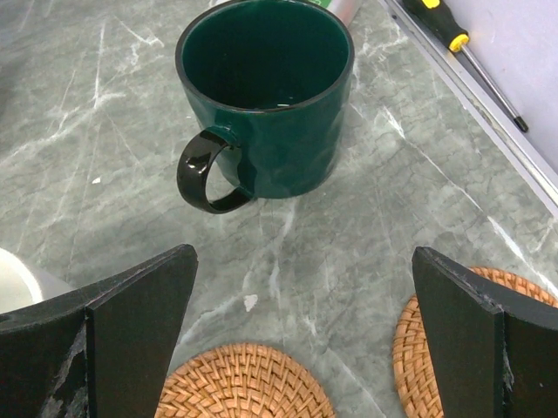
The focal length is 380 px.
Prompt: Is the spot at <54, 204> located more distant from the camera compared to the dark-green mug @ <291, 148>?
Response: yes

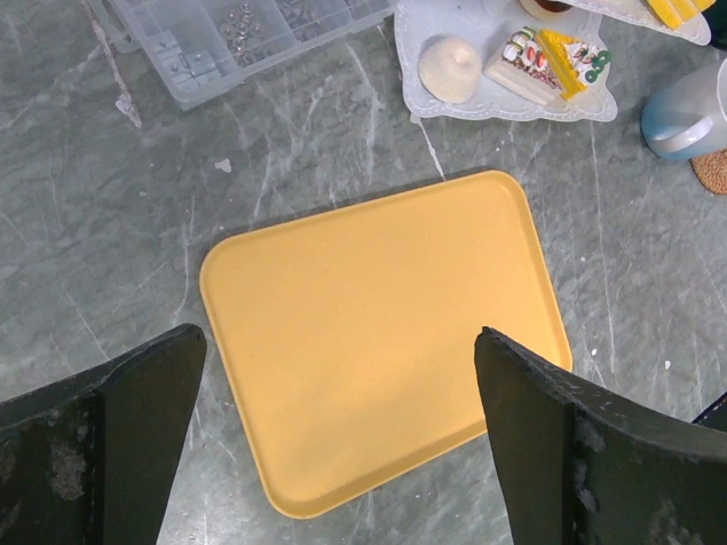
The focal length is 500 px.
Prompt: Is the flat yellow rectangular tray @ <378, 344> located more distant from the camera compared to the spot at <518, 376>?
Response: yes

